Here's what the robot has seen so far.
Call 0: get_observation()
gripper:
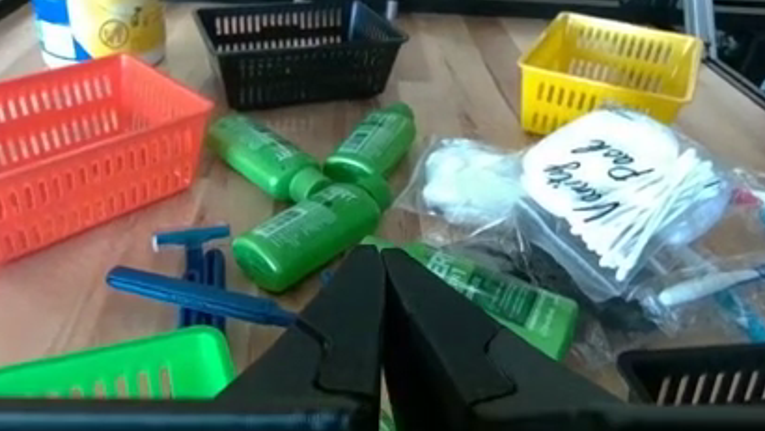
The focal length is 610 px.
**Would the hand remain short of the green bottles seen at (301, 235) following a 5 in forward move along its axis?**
Yes.

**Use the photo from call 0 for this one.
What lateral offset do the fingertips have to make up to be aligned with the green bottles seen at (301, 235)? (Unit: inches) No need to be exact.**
1 in to the left or so.

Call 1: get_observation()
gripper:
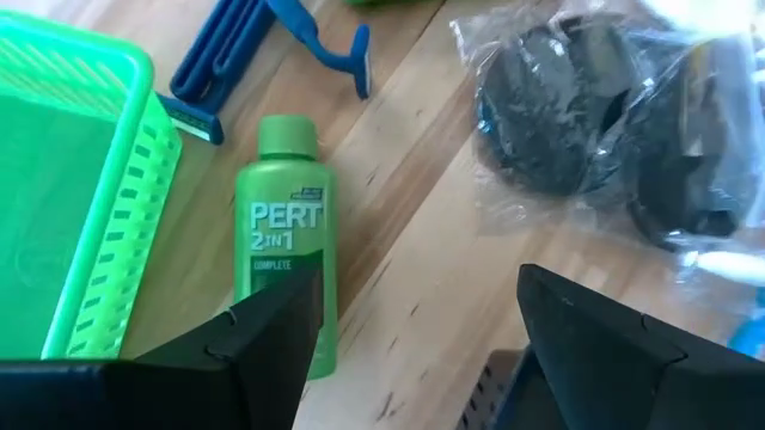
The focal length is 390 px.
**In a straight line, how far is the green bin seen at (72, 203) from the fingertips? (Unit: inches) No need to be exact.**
Estimated at 6 in.

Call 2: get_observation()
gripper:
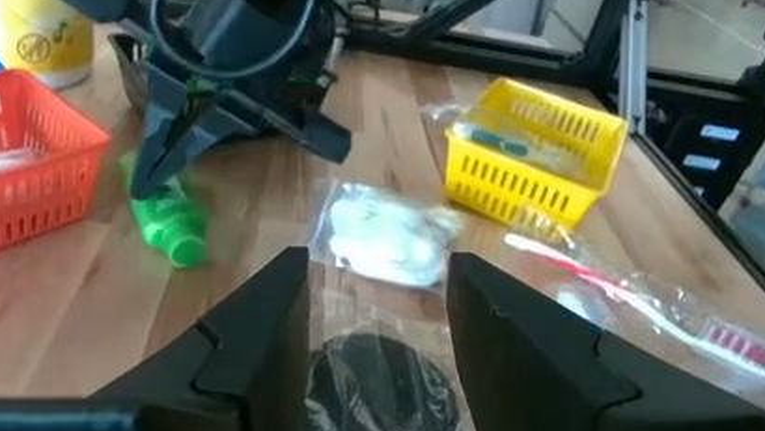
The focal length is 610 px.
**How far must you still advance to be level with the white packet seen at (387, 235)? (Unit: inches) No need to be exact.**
It's 9 in.

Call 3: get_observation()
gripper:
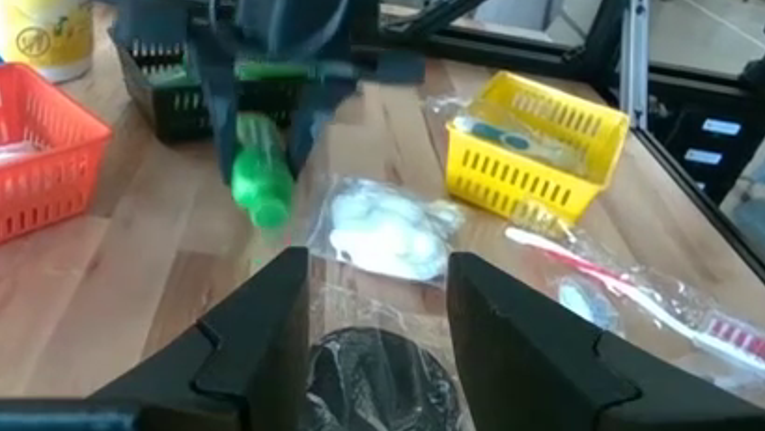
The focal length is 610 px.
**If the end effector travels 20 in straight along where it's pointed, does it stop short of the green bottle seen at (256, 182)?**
No.

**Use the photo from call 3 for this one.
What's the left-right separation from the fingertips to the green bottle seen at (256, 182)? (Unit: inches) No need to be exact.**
Approximately 2 in to the left.

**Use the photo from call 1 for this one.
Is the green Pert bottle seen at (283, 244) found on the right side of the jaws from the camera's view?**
No.

